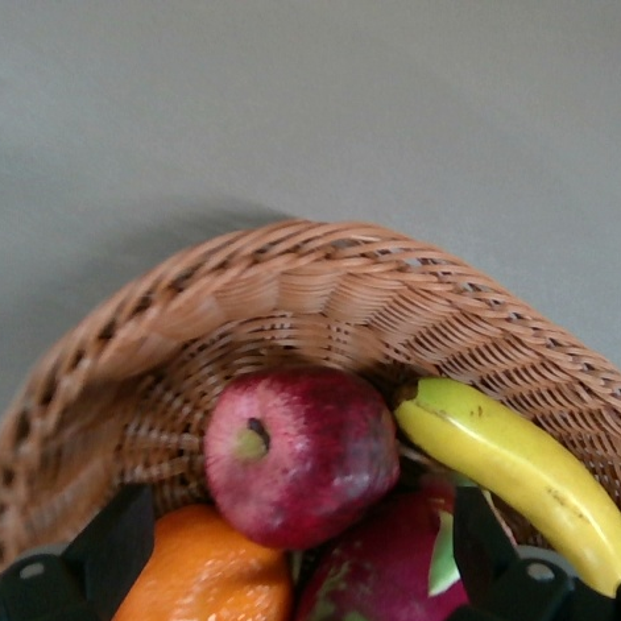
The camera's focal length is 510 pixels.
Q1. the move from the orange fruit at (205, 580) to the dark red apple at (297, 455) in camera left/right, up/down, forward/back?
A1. 3.5 centimeters to the right / 4.9 centimeters up / 1.0 centimeters back.

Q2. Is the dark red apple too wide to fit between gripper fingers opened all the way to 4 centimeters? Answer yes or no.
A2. Yes.

